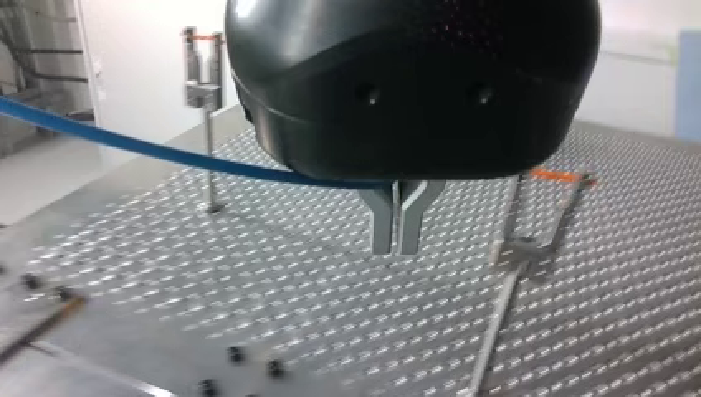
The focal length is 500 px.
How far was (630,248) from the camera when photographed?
0.51 m

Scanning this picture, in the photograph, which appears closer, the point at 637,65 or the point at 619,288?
the point at 619,288

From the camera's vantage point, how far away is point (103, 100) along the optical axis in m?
1.76

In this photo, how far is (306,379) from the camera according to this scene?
33.0 centimetres

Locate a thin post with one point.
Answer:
(207, 149)

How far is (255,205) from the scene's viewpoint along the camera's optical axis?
1.675ft

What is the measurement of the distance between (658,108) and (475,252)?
36.13 inches

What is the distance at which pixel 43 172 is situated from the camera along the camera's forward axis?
185.2cm

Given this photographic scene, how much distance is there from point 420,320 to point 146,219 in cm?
27.1

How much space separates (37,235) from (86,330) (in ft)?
0.45

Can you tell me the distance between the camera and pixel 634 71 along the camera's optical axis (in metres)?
1.14

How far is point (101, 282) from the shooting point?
0.39 meters

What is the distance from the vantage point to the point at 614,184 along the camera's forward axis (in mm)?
632

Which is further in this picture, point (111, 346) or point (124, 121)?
point (124, 121)

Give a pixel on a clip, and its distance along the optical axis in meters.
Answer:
[202,75], 0.439 meters

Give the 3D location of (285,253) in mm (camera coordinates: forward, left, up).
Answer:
(446, 63, -35)

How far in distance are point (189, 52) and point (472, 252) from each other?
0.31 meters

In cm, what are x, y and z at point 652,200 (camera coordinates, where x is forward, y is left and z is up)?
(60.2, -35.3, 1.6)

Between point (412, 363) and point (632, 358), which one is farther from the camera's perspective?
point (632, 358)
